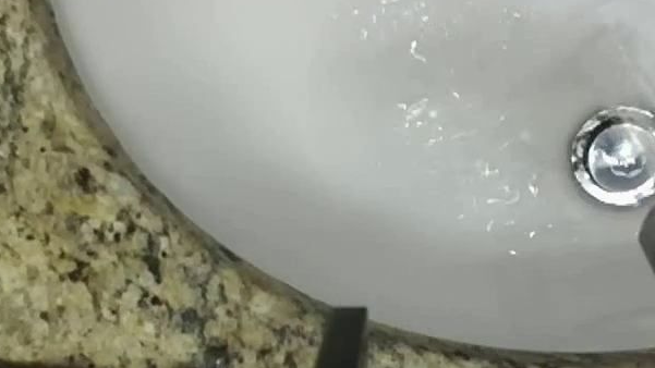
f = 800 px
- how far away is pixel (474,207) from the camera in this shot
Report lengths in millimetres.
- 293 millimetres
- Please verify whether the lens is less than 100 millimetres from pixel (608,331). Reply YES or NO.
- NO
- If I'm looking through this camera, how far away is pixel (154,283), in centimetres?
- 30.8 centimetres
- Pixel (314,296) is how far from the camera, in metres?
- 0.310 metres
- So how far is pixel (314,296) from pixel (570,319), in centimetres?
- 9.8 centimetres
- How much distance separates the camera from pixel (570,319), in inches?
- 11.4 inches
